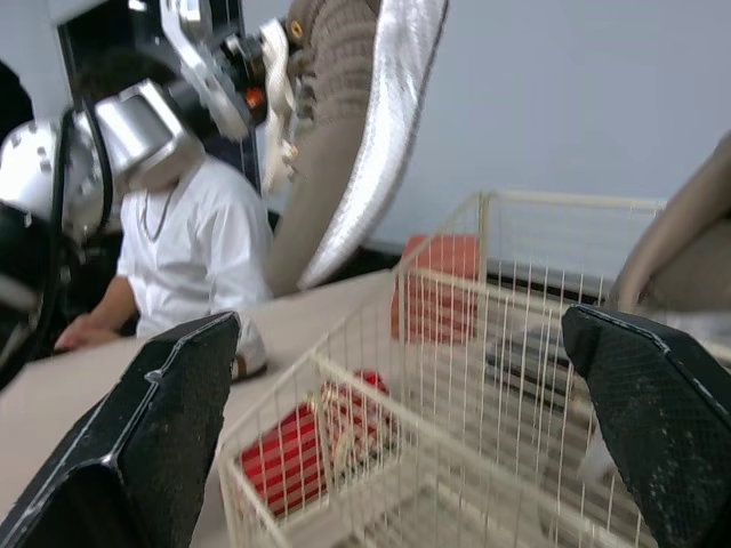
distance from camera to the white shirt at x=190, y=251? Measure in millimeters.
Roughly 917 millimeters.
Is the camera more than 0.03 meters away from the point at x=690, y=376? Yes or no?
Yes.
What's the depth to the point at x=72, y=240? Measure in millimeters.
Roughly 251 millimeters.
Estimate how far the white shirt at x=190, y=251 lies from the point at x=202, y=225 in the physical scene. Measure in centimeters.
Roughly 6.3 centimeters.
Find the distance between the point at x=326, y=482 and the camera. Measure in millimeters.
Roughly 313 millimeters.
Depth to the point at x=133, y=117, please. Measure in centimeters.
Roughly 25.3 centimeters.
